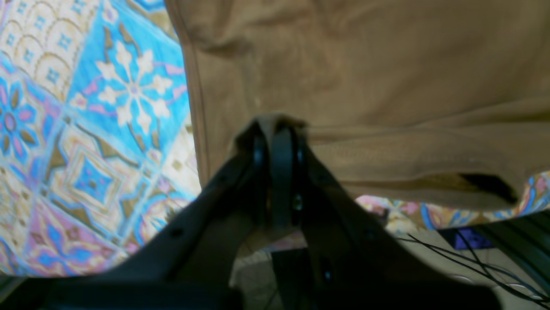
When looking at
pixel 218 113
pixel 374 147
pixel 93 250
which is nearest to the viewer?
pixel 374 147

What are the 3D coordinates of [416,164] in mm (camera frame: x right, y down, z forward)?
(88, 4, 150)

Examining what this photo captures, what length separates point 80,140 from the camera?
19.3 cm

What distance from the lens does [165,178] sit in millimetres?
196

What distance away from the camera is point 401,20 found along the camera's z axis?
154 mm

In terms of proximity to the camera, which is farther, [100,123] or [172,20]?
[100,123]

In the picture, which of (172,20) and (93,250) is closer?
(172,20)

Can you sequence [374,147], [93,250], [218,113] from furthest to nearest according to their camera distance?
[93,250] > [218,113] > [374,147]

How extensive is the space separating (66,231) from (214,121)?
0.184m

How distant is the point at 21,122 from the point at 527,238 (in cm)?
53.1

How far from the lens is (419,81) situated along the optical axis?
0.162m

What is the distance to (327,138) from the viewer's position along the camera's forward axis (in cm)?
15.6

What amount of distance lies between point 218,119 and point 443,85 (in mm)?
164

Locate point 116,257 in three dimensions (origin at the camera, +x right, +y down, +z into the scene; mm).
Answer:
(-156, 95, 221)

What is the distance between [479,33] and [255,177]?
177 millimetres

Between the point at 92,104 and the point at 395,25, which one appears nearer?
the point at 395,25

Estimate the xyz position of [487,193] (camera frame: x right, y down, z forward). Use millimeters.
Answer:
(138, 24, 153)

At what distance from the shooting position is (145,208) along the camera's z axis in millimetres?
205

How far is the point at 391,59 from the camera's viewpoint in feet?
0.525

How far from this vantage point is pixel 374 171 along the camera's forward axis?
0.154 m

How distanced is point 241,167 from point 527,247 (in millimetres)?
366

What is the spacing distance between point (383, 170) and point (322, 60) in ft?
0.282

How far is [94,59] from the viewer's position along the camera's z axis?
0.576ft
